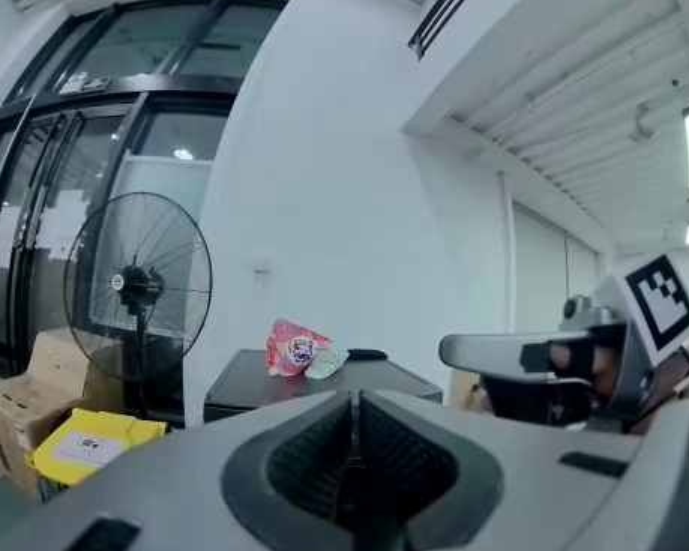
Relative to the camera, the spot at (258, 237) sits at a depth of 47 in.
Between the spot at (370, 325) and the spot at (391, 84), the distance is 76 in.
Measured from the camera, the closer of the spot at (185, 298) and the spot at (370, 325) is the spot at (185, 298).
